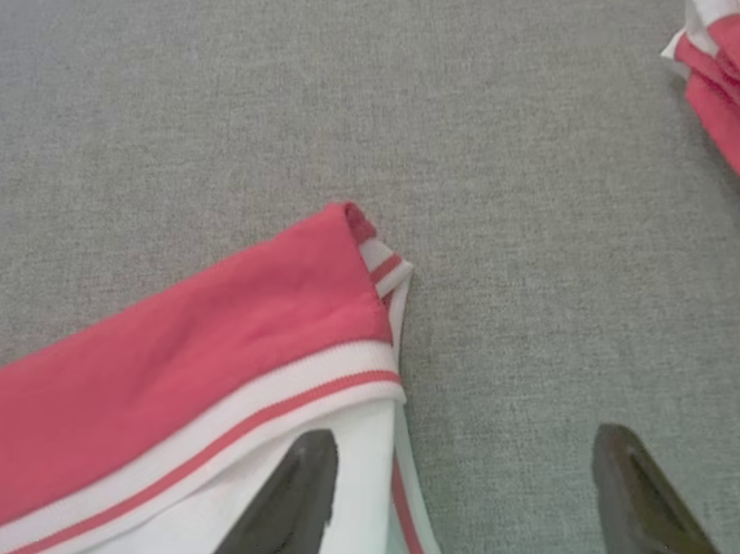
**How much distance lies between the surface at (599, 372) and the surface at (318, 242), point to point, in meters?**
0.089

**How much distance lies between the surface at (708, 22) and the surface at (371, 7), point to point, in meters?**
0.134

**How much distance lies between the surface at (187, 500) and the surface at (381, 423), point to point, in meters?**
0.057

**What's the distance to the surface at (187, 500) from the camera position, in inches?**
6.7

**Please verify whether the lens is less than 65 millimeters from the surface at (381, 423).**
No.

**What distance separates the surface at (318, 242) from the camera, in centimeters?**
18.6

